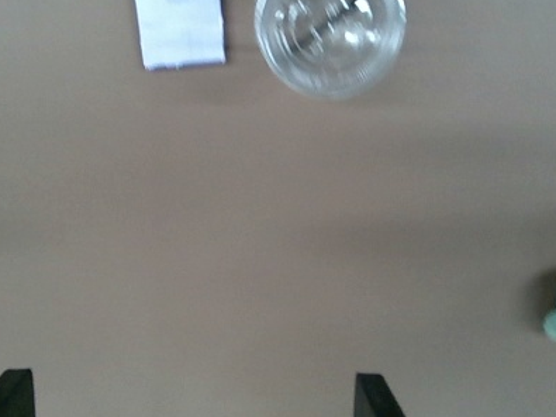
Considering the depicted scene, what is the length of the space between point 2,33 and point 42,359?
344 millimetres

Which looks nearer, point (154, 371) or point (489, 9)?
point (489, 9)

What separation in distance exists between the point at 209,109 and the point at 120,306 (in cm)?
22.9

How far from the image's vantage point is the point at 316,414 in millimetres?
624

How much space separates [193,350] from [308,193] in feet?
0.696

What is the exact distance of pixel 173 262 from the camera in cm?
55.6

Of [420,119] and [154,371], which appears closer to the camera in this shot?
[420,119]

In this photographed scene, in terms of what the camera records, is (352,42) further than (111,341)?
No

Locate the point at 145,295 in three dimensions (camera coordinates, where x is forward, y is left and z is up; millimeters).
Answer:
(566, 139, -90)

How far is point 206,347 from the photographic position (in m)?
0.589

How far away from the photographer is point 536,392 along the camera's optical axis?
632 mm

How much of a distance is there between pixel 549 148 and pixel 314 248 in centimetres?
24.7

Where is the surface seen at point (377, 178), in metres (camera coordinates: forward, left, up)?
(0.543, -0.097, 0.030)

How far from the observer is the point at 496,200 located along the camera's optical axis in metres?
0.558

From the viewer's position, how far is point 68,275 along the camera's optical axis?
1.815 ft

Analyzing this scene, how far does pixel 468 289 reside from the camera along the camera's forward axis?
58.7cm

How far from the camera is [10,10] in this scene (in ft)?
1.544

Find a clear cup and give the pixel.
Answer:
(330, 20)
